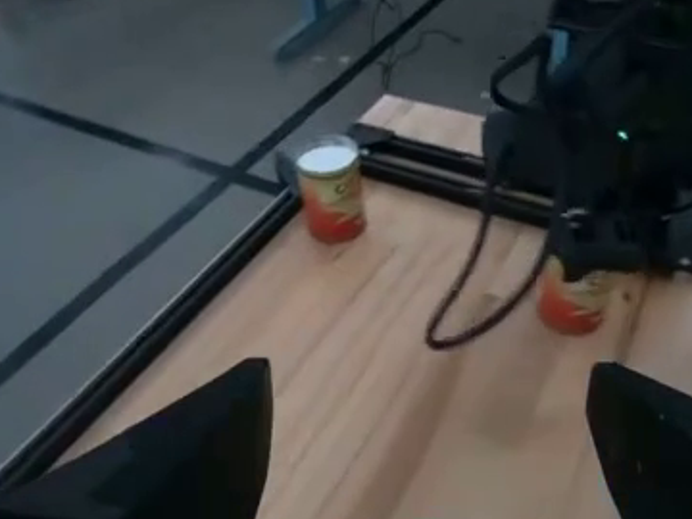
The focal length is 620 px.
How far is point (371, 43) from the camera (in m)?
3.139
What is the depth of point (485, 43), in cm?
304.8
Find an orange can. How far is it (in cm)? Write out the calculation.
Pixel: (329, 160)
Opposite edges: (325, 137), (334, 240)
Span in pixels = √((334 - 325)² + (240 - 137)²) = 103 px
Physical span ≈ 11.3 cm
Depth = focal length · physical span / span in pixels = 620 · 11.3 / 103 = 68.0 cm
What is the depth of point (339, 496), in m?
0.494
